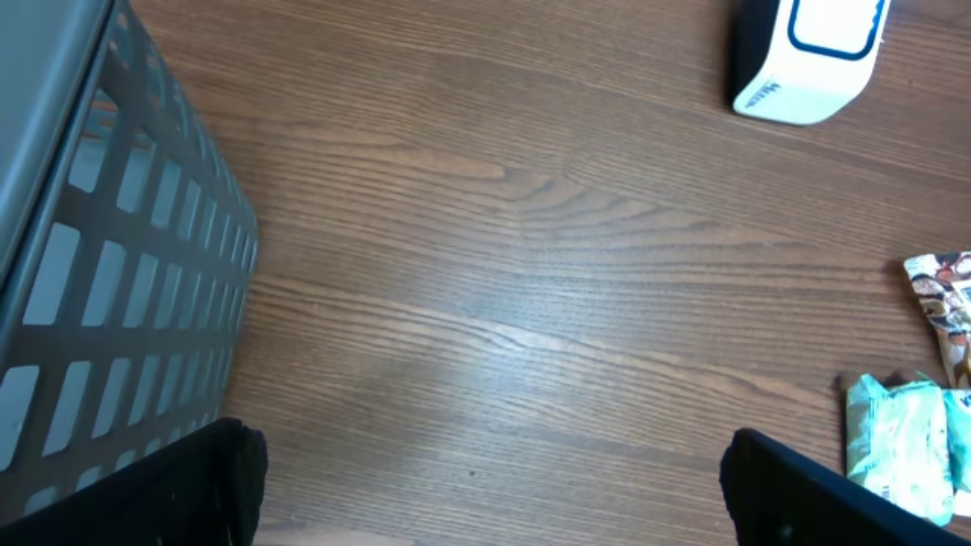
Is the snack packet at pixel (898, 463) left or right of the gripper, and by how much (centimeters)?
32.0 centimeters right, more or less.
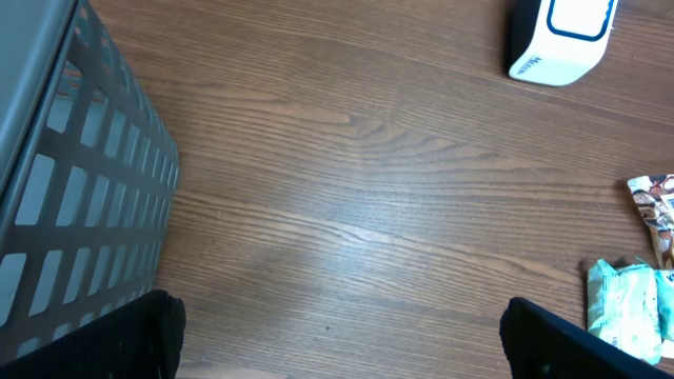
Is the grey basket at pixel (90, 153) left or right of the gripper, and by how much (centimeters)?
11.1 centimeters left, more or less.
